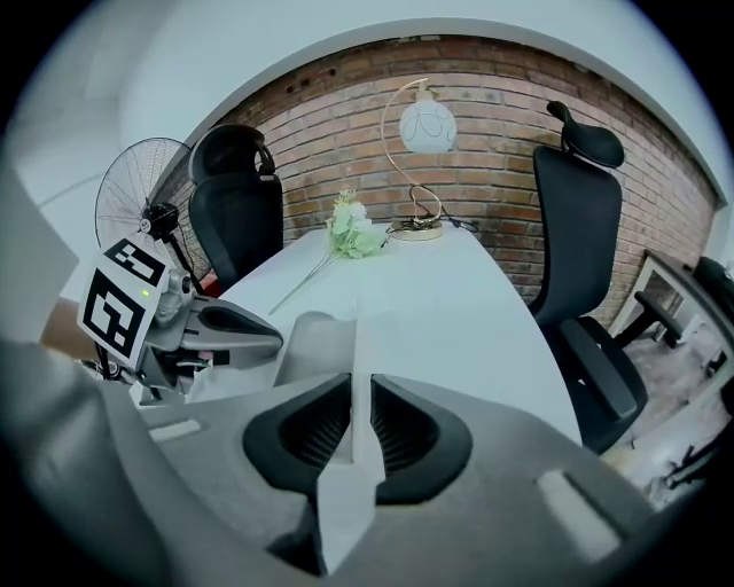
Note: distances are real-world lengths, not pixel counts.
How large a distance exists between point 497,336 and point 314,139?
2.713ft

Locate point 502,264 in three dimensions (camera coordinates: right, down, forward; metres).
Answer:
(0.587, -0.113, 0.620)

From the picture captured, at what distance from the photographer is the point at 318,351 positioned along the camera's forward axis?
0.637 ft

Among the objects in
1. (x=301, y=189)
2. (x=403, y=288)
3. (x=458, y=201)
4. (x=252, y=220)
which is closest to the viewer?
(x=403, y=288)

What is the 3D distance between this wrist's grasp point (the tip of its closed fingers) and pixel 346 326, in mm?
118

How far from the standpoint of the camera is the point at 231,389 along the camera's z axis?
159mm

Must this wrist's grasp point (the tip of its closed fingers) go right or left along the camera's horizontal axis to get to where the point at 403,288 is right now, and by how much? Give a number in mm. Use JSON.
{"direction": "right", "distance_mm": 68}

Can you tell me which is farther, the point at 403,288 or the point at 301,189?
the point at 301,189

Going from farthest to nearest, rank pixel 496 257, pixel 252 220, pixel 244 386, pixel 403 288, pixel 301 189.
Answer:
pixel 301 189
pixel 496 257
pixel 252 220
pixel 403 288
pixel 244 386

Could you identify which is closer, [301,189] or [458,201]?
[458,201]

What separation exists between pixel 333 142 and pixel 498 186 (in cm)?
62.9

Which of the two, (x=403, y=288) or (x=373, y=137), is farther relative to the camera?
(x=373, y=137)

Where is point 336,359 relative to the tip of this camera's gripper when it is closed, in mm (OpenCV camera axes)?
(-24, 22, 75)

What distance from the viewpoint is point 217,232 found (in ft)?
1.028

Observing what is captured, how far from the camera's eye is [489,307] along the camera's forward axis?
0.206 m

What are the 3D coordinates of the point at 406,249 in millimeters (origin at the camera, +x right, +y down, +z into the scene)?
(98, -98, 396)

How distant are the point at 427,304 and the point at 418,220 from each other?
0.313 m

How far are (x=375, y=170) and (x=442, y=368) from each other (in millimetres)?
667

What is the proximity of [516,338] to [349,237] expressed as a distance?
0.338 metres

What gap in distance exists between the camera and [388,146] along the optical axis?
50.5cm

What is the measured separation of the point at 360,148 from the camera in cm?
53.0

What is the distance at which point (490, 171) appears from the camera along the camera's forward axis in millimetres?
453

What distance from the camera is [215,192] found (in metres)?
0.276

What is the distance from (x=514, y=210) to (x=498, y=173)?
0.494 ft

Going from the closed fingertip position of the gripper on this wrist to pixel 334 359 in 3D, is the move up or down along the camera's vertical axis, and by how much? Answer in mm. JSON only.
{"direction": "down", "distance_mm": 23}

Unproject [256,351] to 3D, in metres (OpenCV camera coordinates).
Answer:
(-0.110, 0.062, 0.155)

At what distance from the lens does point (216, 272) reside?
36.3 cm
